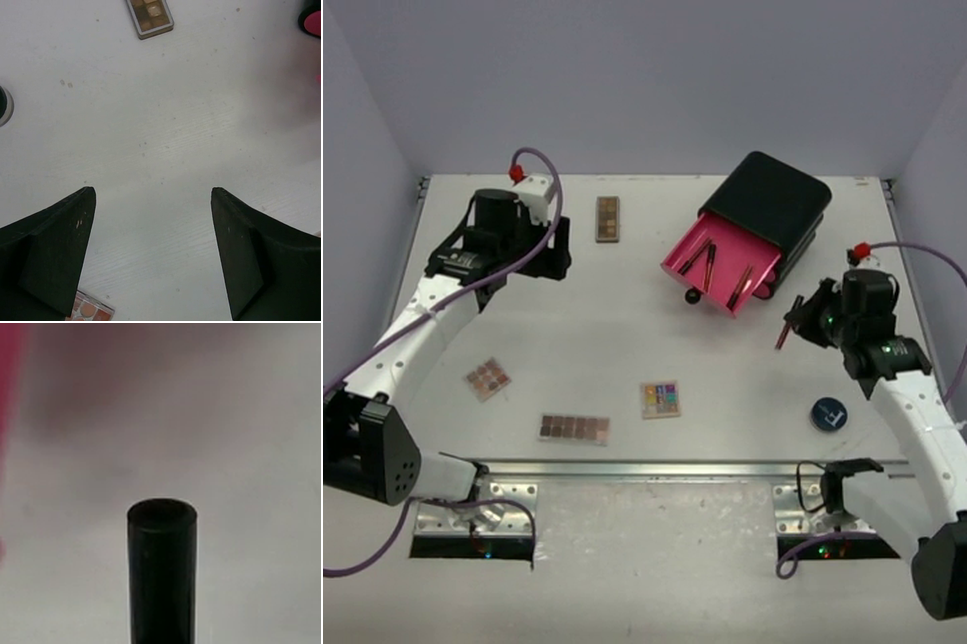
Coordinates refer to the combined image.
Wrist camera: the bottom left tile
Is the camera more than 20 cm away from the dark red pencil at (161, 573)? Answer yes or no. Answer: no
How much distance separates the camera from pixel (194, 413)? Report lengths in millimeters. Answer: 333 mm
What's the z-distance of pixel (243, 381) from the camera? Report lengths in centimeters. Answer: 32.2 cm
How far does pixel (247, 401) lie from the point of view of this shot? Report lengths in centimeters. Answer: 32.0 cm
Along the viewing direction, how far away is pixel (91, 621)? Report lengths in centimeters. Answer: 35.0 cm
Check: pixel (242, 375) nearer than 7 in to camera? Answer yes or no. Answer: no
